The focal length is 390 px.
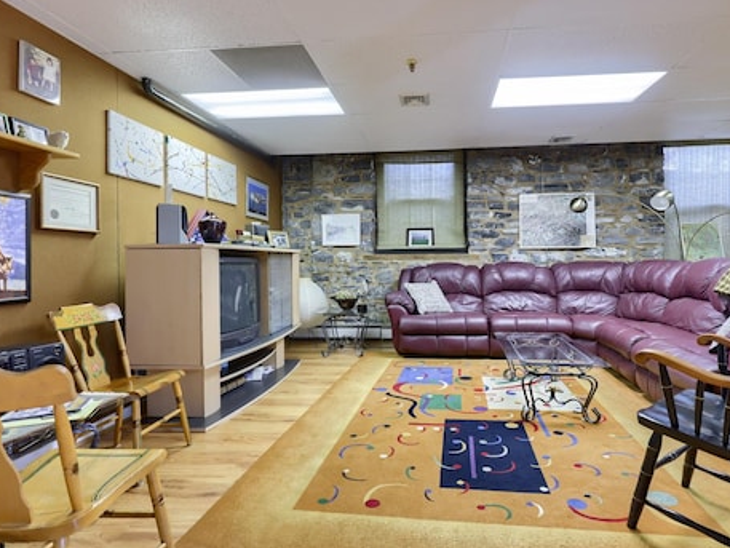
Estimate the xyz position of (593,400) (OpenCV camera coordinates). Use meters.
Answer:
(1.65, 0.91, 2.64)

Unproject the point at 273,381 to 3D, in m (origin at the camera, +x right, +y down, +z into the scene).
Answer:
(-0.74, 0.90, 3.44)

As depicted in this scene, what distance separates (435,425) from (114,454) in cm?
163

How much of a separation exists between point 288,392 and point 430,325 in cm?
155

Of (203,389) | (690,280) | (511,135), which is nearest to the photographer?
(203,389)

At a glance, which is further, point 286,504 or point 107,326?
point 107,326

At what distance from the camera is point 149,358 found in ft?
8.61

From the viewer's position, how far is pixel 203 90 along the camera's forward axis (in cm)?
317

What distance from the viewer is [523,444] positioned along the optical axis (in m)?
2.07

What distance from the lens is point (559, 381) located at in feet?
10.1

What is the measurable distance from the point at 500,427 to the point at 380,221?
325 cm

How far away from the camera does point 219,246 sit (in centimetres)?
269

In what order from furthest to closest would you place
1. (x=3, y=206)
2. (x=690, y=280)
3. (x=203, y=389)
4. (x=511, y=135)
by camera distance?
(x=511, y=135) > (x=690, y=280) > (x=203, y=389) > (x=3, y=206)

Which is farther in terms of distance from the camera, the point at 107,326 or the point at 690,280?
the point at 690,280

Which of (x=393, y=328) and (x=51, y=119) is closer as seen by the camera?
(x=51, y=119)

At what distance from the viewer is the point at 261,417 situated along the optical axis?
2.71m

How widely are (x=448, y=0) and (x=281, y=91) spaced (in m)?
1.79

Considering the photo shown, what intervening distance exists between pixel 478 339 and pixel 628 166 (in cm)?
288

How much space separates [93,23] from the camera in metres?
2.30

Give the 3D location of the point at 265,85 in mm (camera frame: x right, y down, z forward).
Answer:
(-739, -1465, 3087)

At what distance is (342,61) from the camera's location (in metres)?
2.60

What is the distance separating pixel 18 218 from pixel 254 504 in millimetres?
1817

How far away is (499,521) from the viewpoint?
1.50 metres
